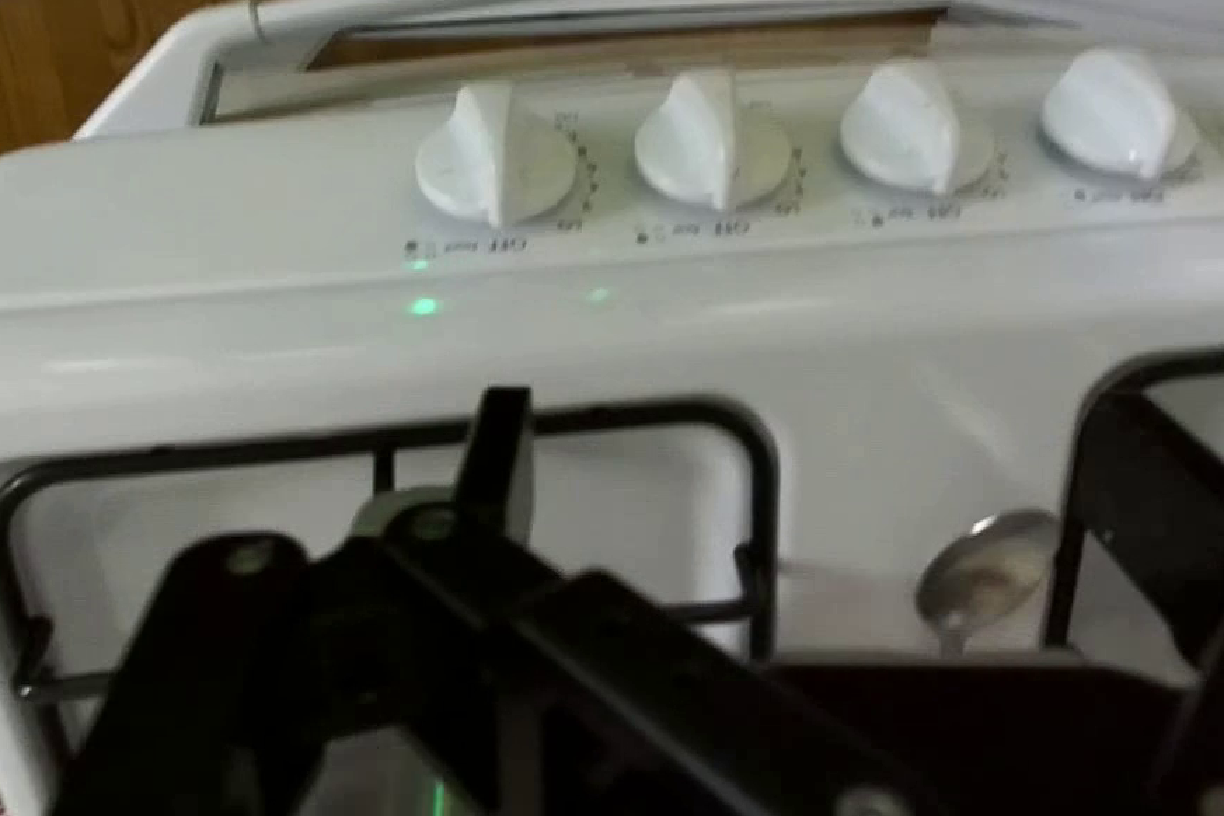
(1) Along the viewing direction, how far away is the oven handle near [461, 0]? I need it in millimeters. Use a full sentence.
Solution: In this image, the depth of the oven handle near [461, 0] is roughly 416 millimeters.
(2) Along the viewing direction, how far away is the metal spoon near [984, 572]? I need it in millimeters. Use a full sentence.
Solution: In this image, the depth of the metal spoon near [984, 572] is roughly 318 millimeters.
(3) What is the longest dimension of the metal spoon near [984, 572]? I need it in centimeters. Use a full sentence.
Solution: Along its longest axis, the metal spoon near [984, 572] measures 5.4 centimeters.
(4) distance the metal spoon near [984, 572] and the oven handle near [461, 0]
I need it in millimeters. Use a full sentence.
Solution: The 3D distance between the metal spoon near [984, 572] and the oven handle near [461, 0] comes to 289 millimeters.
